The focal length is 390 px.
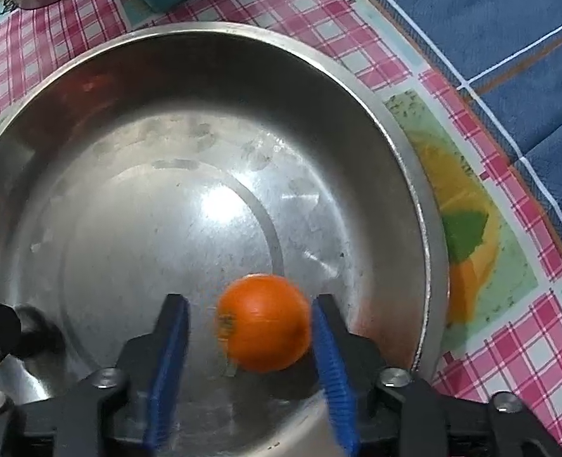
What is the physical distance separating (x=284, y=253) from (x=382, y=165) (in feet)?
0.18

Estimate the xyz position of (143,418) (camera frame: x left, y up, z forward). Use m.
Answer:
(0.028, -0.041, 0.072)

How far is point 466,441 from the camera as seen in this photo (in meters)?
0.07

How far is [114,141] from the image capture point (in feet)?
0.62

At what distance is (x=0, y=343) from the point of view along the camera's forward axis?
11.9 cm

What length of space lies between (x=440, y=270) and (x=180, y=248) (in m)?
0.11

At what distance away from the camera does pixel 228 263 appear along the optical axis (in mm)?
169

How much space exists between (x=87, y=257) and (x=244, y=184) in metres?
0.09

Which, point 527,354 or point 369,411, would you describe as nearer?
point 369,411

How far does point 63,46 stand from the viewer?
0.708 feet

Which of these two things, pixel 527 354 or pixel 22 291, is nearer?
pixel 527 354

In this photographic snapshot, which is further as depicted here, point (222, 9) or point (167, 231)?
point (222, 9)

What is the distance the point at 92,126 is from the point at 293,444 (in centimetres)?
18.4

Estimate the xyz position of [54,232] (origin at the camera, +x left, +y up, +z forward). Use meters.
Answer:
(0.119, -0.004, 0.181)

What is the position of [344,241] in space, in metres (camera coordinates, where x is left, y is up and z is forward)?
(-0.027, -0.006, 0.163)

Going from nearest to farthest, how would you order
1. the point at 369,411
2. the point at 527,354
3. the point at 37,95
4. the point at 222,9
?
the point at 369,411 < the point at 527,354 < the point at 37,95 < the point at 222,9

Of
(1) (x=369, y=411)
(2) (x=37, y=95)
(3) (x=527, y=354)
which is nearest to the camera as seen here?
(1) (x=369, y=411)

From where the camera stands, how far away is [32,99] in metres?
0.17

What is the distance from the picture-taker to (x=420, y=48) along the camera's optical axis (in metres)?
0.19

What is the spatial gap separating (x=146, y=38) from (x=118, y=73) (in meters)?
0.03

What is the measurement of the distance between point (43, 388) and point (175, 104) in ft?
0.54

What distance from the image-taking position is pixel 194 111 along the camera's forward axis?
18.5 centimetres

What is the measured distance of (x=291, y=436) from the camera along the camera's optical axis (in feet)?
0.47
